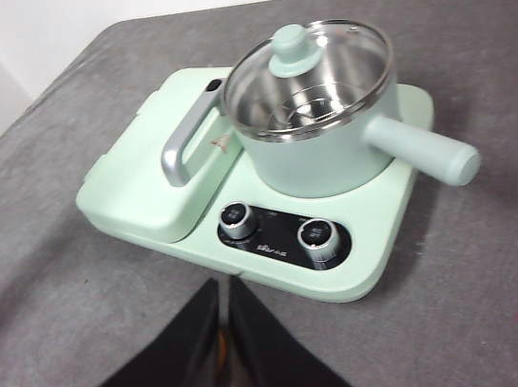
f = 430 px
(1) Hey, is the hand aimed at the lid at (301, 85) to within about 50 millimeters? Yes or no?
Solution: No
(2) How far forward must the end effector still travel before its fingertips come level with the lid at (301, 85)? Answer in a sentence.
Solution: It's 286 millimeters.
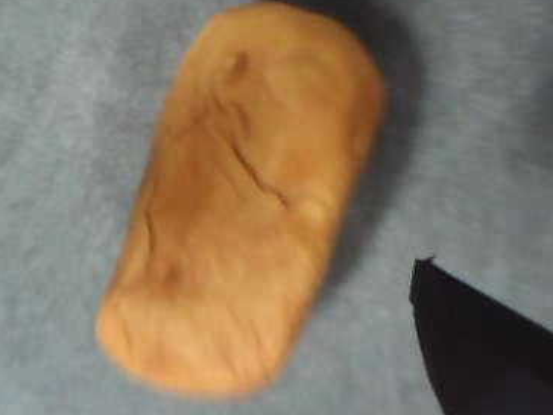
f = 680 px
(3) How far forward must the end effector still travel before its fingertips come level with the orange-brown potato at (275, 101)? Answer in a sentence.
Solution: It's 28 millimeters.
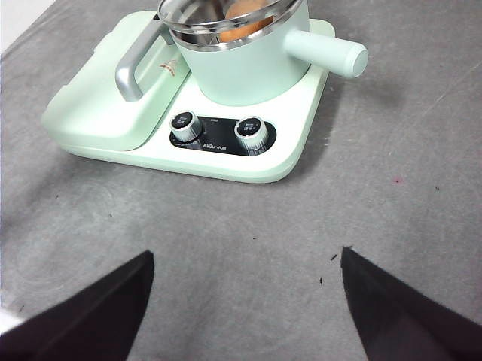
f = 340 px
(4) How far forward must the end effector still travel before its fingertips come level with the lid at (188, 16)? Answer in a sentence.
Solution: It's 324 millimeters.
